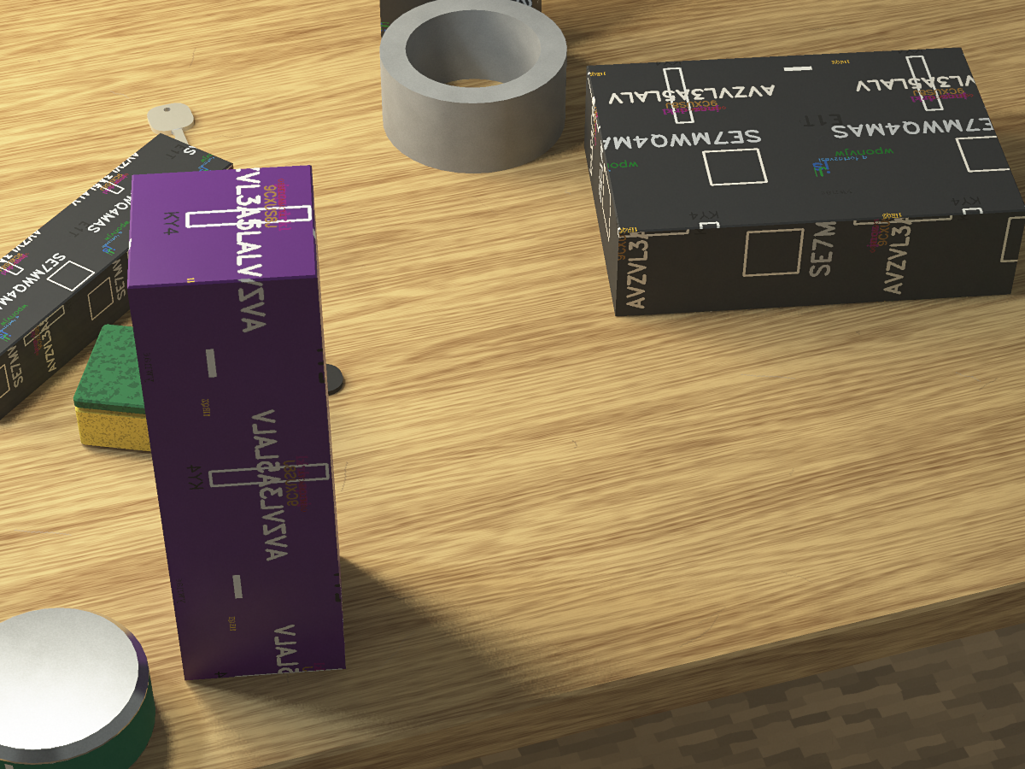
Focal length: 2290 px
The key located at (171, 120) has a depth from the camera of 1308mm.
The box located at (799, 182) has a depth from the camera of 1179mm.
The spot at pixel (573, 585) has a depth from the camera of 1052mm.
